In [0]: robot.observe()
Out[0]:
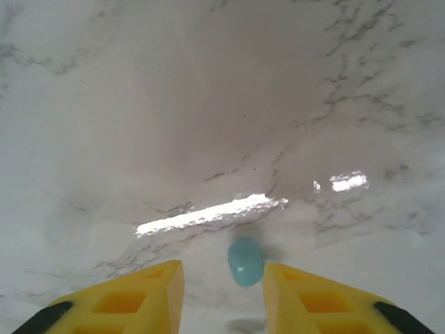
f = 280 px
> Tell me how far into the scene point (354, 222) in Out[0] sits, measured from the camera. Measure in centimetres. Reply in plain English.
The estimated depth of point (354, 222) in Out[0] from the camera is 11.4cm.
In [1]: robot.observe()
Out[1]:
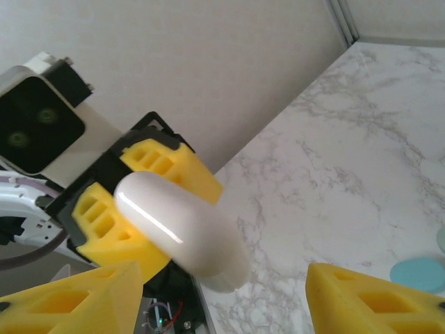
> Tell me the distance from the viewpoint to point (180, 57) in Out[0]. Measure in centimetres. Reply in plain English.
The camera depth at point (180, 57) in Out[0] is 9.7cm.
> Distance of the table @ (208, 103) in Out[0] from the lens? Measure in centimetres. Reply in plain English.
The distance between the lens and the table @ (208, 103) in Out[0] is 10.3cm.
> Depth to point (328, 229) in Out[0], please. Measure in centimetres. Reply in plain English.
From the lens, point (328, 229) in Out[0] is about 11.7cm away.
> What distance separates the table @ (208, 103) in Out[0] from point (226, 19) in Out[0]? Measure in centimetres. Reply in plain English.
From the table @ (208, 103) in Out[0] to point (226, 19) in Out[0] it is 2.9cm.
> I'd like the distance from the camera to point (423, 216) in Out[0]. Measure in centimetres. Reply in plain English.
The distance from the camera to point (423, 216) in Out[0] is 10.8cm.
